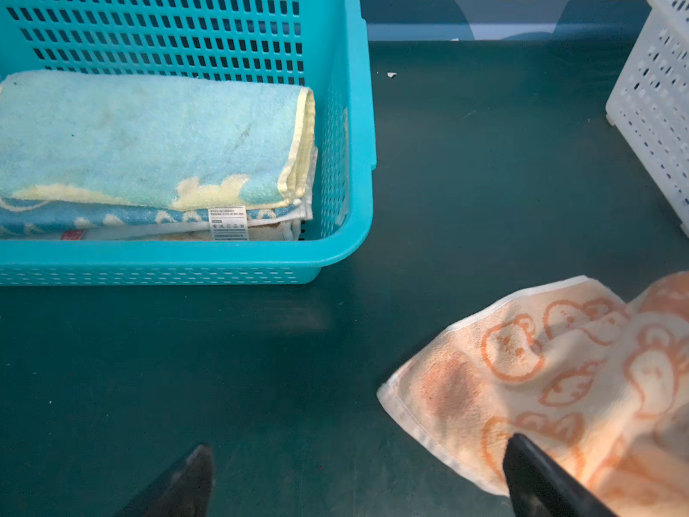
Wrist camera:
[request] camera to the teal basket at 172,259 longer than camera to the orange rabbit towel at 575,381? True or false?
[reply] False
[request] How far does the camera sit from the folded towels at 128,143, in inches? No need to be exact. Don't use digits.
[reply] Ten inches
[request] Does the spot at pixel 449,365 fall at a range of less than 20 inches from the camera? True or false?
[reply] True
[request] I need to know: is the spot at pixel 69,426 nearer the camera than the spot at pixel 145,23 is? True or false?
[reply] True
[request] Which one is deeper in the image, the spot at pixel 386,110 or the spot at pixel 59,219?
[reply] The spot at pixel 386,110
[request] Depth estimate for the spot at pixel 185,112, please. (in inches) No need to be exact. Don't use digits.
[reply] Ten inches
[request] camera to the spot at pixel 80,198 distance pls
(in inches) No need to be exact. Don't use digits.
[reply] Nine inches
